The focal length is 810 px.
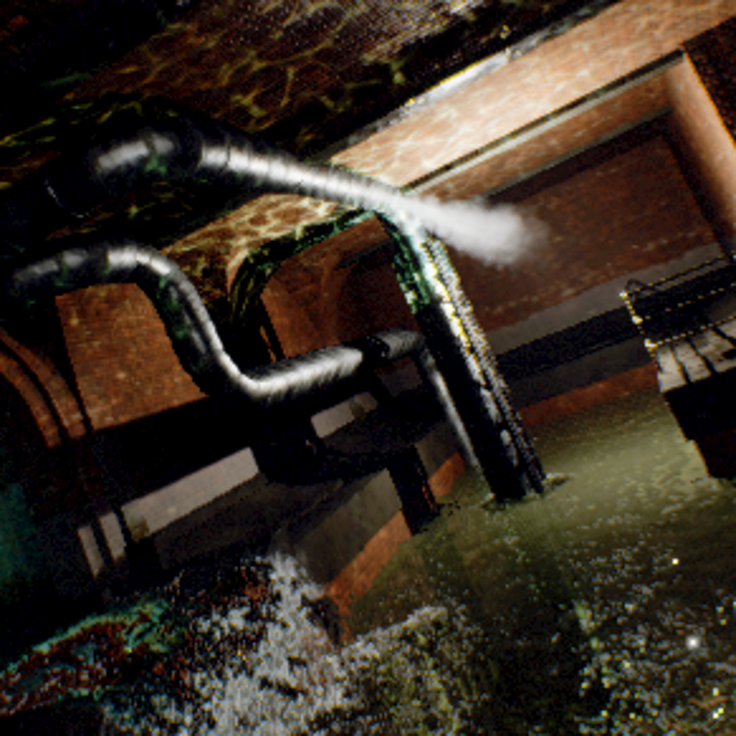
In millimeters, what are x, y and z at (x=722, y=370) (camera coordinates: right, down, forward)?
(4372, -47, 11032)

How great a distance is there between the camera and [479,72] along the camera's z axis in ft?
29.9

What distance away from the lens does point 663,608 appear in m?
18.4

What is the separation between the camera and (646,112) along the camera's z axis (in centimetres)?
1760

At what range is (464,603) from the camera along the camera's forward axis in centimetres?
1574

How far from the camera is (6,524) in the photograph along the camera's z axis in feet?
38.3

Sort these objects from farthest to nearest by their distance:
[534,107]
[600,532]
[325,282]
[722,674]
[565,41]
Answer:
[600,532] → [325,282] → [722,674] → [534,107] → [565,41]

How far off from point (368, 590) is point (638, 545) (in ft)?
36.2

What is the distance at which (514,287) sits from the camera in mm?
23796

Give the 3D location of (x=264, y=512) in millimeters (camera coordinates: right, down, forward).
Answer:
(-1754, 2294, 13437)

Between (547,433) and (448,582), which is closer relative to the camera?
(448,582)

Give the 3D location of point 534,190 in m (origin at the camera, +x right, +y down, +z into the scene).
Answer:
(4.54, -5.03, 23.04)

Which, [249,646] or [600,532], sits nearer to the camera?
[249,646]

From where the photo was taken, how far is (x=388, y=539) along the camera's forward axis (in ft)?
44.7

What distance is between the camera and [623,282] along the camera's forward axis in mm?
22963

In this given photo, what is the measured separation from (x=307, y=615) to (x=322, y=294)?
10.7 m

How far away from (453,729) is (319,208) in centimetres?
847

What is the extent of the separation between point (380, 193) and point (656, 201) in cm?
1207

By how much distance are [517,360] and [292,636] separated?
1506 cm

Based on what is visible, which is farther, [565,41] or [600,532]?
[600,532]

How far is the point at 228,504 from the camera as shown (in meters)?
13.7

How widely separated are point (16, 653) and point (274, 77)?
8.24 meters

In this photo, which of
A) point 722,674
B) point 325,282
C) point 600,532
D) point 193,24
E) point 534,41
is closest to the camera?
point 193,24
